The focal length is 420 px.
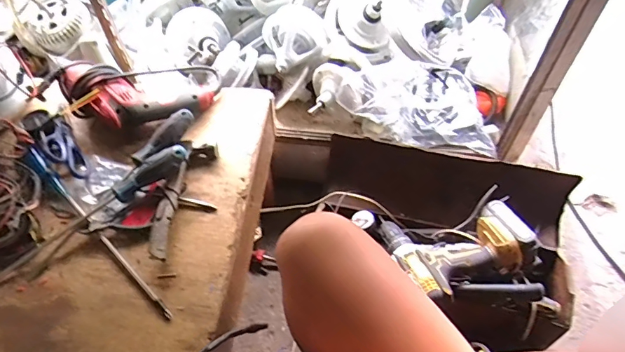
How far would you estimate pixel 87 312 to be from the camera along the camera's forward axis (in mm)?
523

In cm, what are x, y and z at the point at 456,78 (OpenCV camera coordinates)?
(27.5, -18.5, 81.5)

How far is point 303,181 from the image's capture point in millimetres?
931

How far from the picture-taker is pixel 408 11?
82.7 cm

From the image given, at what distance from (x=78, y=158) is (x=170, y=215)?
207 millimetres

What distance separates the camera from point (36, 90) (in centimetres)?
66.7

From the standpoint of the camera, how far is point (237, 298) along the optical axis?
0.601 m

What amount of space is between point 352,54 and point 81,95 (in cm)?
49.4

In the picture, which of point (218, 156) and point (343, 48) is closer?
point (218, 156)

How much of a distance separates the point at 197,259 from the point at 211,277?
1.37 inches

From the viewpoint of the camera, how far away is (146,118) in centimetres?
68.3

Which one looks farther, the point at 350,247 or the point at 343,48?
the point at 343,48

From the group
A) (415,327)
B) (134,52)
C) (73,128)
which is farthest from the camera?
(134,52)

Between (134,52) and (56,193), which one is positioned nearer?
(56,193)

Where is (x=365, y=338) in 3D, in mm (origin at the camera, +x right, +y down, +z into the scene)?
(55, 168, 443)

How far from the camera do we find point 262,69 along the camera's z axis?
97.8cm

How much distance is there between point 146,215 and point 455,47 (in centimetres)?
70.4

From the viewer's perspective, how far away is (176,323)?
0.513 meters

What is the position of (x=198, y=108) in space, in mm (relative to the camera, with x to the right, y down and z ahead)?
(-190, -113, 706)

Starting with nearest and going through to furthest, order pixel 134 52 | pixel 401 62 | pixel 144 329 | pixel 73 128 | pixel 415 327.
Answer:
pixel 415 327, pixel 144 329, pixel 73 128, pixel 401 62, pixel 134 52

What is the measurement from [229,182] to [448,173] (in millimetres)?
424

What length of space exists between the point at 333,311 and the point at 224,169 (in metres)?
0.299

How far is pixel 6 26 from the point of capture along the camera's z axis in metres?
0.861
